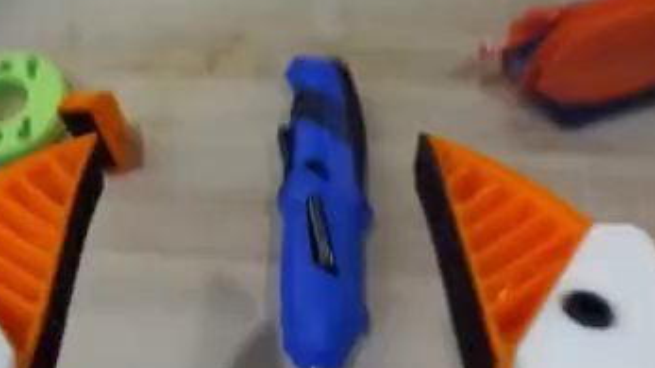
d(the spot at (x=193, y=144), the spot at (x=250, y=334)) (mm) = 133
measured depth of the spot at (x=167, y=136) (mm) = 463
the spot at (x=370, y=353) distance to camera (mm) = 411
3D dist the spot at (x=601, y=157) to the spot at (x=370, y=353) (mm) = 200
the spot at (x=102, y=259) to the spot at (x=167, y=136) dist (mm) = 93
sensor-to-spot at (x=250, y=334) distance (mm) = 411
the spot at (x=102, y=259) z-depth (mm) = 425
the spot at (x=601, y=157) z-depth (mm) = 471
